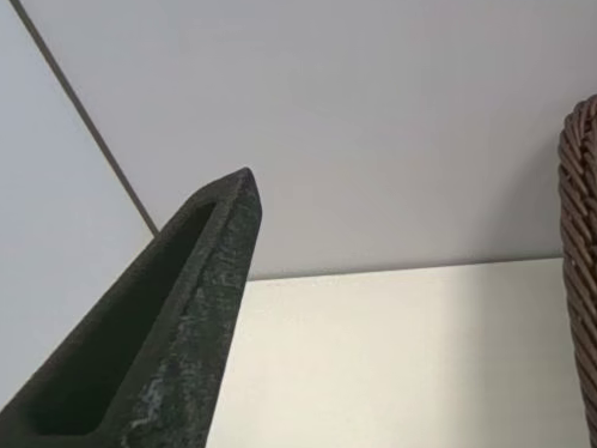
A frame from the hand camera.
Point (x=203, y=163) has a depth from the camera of 39.7 cm.
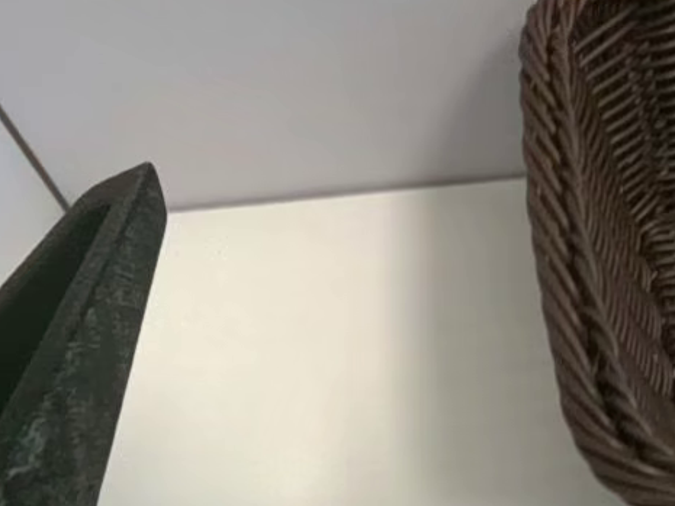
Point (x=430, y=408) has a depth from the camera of 34.2 cm.
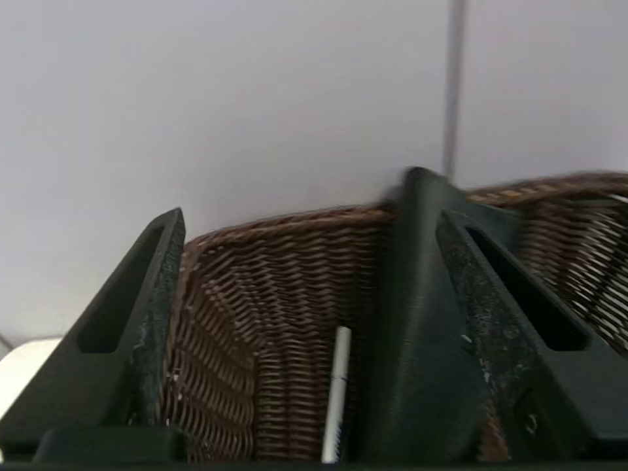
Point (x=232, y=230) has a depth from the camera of 28.1 cm.
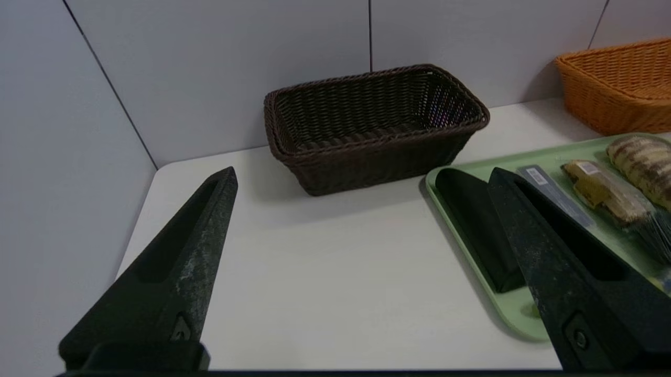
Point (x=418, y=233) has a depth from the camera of 43.1 cm.
